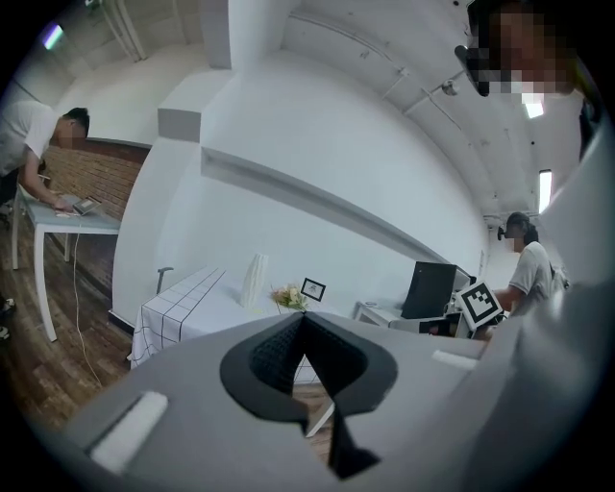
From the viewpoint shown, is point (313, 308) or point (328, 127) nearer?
point (313, 308)

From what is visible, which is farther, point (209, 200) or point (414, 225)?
point (414, 225)

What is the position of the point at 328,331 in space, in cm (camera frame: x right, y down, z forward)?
(1.4, 5.4, 8.1)

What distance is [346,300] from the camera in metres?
1.193

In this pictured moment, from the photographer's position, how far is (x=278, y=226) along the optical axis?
1042 mm

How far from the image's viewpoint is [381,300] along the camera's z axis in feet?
4.246

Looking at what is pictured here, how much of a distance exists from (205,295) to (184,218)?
75.2 centimetres

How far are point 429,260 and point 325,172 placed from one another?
165.1cm

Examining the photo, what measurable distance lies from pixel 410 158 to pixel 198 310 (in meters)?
2.030

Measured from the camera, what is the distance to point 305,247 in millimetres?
1094

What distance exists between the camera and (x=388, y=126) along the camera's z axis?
1.153 meters

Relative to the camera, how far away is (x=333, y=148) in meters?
0.983

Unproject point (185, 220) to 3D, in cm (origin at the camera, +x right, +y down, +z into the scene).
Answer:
(-86.8, -17.5, 87.4)

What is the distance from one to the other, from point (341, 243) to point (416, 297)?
28.76 inches

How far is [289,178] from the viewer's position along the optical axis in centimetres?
94.5

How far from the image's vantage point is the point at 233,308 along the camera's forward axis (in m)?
0.449

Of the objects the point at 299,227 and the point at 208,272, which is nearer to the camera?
the point at 208,272

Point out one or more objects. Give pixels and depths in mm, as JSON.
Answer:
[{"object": "flowers", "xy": [287, 298], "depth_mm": 634}, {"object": "vase", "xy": [254, 281], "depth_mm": 500}]
